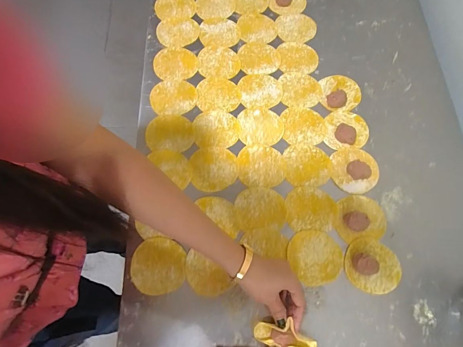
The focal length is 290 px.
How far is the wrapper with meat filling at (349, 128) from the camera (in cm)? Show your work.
Edges: (326, 130), (368, 130)
Physical size ≈ 8.0 cm
Size in pixels = 368 − 326 = 42 px
Distance from the camera = focal length × physical size / size in pixels = 290 × 8.0 / 42 = 55.2 cm
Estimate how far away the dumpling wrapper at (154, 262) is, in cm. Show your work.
Edges: (158, 236), (158, 296)
Physical size ≈ 9.3 cm
Size in pixels = 296 − 236 = 60 px
Distance from the camera = focal length × physical size / size in pixels = 290 × 9.3 / 60 = 45.0 cm
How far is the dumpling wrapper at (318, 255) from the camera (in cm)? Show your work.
Edges: (314, 229), (314, 287)
Physical size ≈ 9.1 cm
Size in pixels = 287 − 229 = 58 px
Distance from the camera = focal length × physical size / size in pixels = 290 × 9.1 / 58 = 45.5 cm
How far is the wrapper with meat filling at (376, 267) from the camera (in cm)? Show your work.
Edges: (343, 265), (400, 265)
Physical size ≈ 8.8 cm
Size in pixels = 400 − 343 = 57 px
Distance from the camera = focal length × physical size / size in pixels = 290 × 8.8 / 57 = 44.8 cm
